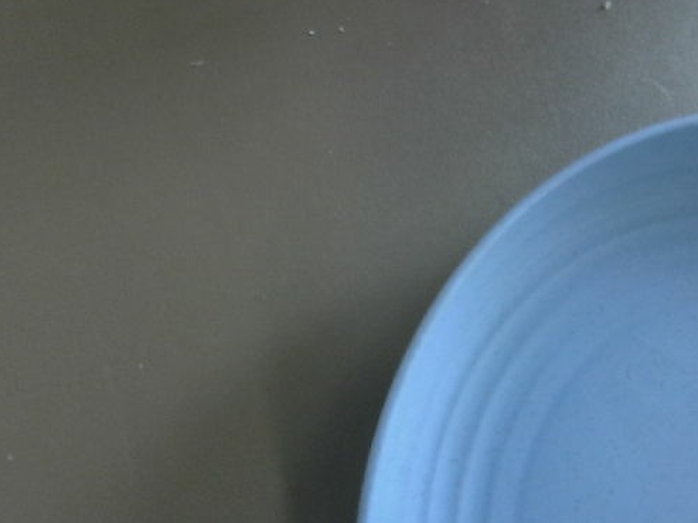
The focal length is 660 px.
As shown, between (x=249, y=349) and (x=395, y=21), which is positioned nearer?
(x=249, y=349)

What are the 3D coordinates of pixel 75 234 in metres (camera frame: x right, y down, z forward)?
(-0.065, -0.006, 0.158)

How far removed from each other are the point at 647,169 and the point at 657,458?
73 mm

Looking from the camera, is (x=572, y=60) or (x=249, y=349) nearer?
(x=249, y=349)

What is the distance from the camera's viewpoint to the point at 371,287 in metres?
0.167

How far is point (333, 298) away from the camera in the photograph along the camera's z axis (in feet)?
0.541

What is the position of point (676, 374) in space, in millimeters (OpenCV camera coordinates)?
(85, 29, 169)

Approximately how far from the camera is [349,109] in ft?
0.571

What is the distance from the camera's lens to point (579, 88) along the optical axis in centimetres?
18.5

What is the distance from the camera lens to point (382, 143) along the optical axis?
0.174 m

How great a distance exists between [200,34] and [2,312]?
8.4 cm

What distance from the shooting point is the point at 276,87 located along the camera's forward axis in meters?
0.172

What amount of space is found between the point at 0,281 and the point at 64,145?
0.036 metres

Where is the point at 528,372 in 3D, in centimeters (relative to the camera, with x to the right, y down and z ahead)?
(4.5, 2.7, 16.2)

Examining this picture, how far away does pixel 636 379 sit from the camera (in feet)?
0.551

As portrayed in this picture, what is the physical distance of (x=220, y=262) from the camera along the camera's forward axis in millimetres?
162

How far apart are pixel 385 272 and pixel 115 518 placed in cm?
8.6

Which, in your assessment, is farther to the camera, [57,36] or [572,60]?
[572,60]

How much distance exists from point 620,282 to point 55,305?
13.9cm

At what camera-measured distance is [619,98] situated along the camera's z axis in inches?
7.36

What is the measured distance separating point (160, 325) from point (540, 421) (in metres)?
0.096
